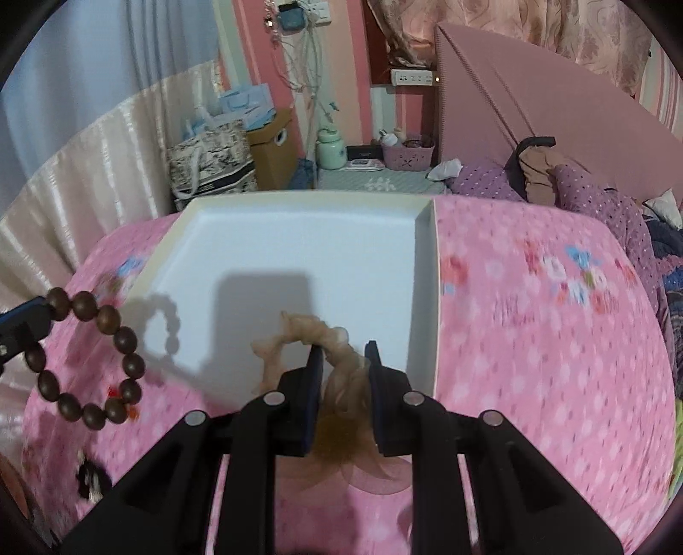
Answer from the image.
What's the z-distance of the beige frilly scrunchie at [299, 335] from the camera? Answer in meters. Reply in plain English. From the lens, the beige frilly scrunchie at [299, 335] is about 0.111 m away.
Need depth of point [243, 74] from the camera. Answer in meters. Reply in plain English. Point [243, 74] has a depth from the camera of 0.718 m.
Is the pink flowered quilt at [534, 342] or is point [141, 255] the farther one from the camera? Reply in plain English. Comparing point [141, 255] and the pink flowered quilt at [534, 342], the more distant object is point [141, 255].
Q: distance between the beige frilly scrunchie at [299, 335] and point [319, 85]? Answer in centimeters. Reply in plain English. The Euclidean distance from the beige frilly scrunchie at [299, 335] to point [319, 85] measures 97.5 cm.
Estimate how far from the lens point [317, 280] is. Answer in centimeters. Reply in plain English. Seen from the camera, point [317, 280] lies at a depth of 25.8 cm.
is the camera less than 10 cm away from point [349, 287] No
